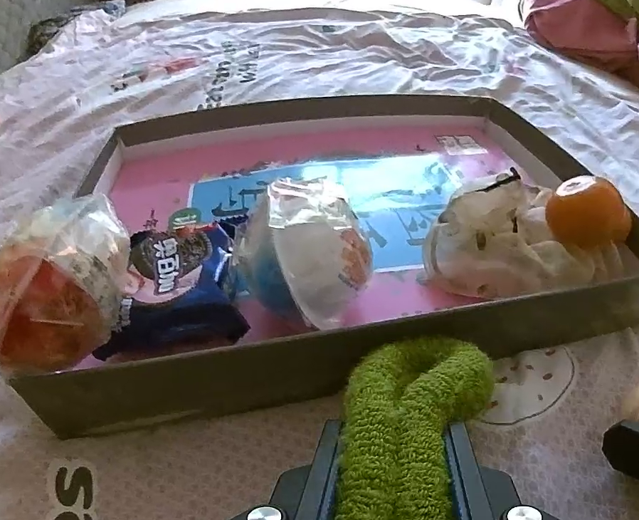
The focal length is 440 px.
**Question:** Can the camera see the tray right now?
**Answer:** yes

**Question:** Has the crumpled pale bag got more than 100mm of space between it and the camera?
**Answer:** yes

**Question:** Give me the range from the camera to the surface at (387,209). In millimetres, please.
**Answer:** The picture puts the surface at (387,209) at a depth of 248mm.

**Question:** Where in the image can you see the dark blue snack packet?
**Answer:** (178,288)

**Question:** Checking: how far is the surface at (585,210) from the surface at (557,388)? In millimetres, please.
**Answer:** The distance separating the surface at (585,210) and the surface at (557,388) is roughly 80mm.

